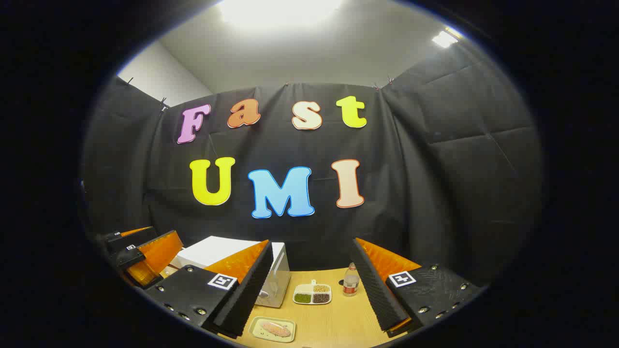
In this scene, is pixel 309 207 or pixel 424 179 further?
pixel 309 207

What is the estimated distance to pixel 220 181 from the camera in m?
0.796

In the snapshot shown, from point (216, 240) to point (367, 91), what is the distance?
1.408 m

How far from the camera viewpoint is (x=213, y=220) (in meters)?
0.767

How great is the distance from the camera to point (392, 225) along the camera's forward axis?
773mm

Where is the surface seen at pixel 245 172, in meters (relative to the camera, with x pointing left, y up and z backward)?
(0.364, 0.032, -0.826)

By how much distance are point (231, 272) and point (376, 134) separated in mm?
1009

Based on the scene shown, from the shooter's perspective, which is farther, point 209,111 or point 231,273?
point 209,111

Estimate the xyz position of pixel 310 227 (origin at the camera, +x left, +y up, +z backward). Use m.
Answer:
(-0.005, -0.315, -0.820)

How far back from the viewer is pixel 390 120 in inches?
32.69

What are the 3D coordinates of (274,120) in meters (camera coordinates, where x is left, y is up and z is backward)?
(0.219, 0.401, -0.886)

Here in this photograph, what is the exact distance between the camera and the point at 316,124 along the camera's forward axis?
90.4cm

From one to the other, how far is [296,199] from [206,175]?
57.7 centimetres

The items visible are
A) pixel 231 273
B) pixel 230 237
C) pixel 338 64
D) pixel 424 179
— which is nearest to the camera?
pixel 231 273

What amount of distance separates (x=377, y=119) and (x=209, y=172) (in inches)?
44.48

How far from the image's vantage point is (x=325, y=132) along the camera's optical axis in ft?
2.940

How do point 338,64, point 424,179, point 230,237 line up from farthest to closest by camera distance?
1. point 338,64
2. point 230,237
3. point 424,179

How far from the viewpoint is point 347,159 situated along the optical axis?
881 millimetres

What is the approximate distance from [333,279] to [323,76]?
2.555 meters

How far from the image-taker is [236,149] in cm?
83.4

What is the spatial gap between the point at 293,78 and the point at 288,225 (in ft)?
7.328

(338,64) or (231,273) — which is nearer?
(231,273)

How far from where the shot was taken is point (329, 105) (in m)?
0.930
